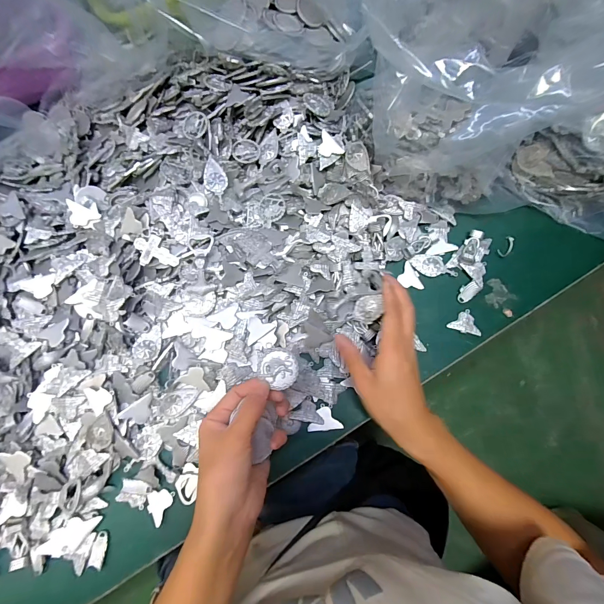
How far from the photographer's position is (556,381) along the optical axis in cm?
104.0

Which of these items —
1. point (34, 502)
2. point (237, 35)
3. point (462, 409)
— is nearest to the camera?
point (34, 502)

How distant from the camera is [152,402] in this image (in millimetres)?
341

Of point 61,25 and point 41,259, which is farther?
point 61,25

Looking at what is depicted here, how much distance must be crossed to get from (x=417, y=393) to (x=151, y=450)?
0.271 meters

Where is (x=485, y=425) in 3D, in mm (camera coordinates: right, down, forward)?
(542, 364, 960)

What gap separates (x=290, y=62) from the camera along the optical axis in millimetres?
389

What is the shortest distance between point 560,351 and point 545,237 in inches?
35.73

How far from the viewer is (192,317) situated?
354 mm

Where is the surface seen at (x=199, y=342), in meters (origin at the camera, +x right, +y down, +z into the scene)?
(-0.111, 0.044, 0.350)

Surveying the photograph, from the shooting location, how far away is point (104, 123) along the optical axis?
42.1cm

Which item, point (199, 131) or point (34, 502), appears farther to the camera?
point (199, 131)

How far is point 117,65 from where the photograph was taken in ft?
1.351

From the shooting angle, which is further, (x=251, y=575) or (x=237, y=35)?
(x=237, y=35)

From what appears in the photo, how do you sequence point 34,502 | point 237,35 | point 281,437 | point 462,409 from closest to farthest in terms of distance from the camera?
point 281,437, point 34,502, point 237,35, point 462,409

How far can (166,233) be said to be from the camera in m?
0.360

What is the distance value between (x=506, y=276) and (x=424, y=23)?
329 mm

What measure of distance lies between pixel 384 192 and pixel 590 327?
1.108 meters

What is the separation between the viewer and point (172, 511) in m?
0.328

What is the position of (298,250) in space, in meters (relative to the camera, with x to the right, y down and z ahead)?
(-0.004, -0.060, 0.380)

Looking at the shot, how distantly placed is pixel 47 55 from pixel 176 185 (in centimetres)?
23.7

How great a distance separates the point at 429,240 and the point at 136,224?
335 millimetres

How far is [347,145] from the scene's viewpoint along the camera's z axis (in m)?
0.394
